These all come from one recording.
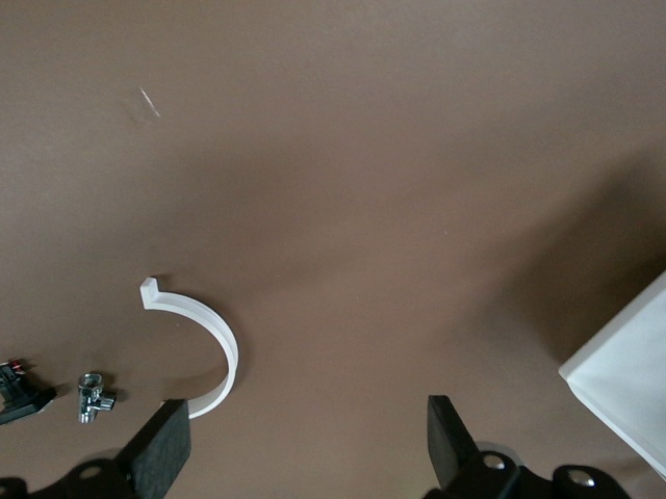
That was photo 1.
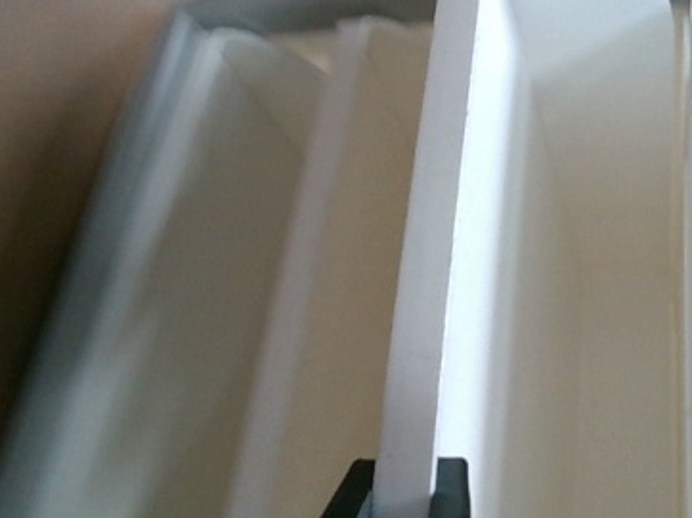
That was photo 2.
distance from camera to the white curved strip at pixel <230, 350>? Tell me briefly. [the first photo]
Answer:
Depth: 43.8 centimeters.
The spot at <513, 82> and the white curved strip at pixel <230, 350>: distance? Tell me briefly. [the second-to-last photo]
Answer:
Around 38.9 centimeters.
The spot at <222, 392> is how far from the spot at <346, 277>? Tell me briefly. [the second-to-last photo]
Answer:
~19.5 centimeters
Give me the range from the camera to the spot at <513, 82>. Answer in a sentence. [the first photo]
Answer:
I'd estimate 36.7 centimeters.
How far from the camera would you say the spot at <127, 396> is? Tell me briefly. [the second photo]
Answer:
27.1 centimeters from the camera.
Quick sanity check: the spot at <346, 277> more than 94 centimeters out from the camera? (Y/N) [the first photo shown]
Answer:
N
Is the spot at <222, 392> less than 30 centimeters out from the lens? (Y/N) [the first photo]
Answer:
N
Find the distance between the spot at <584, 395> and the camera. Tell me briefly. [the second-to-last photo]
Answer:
Somewhere near 46.4 centimeters.
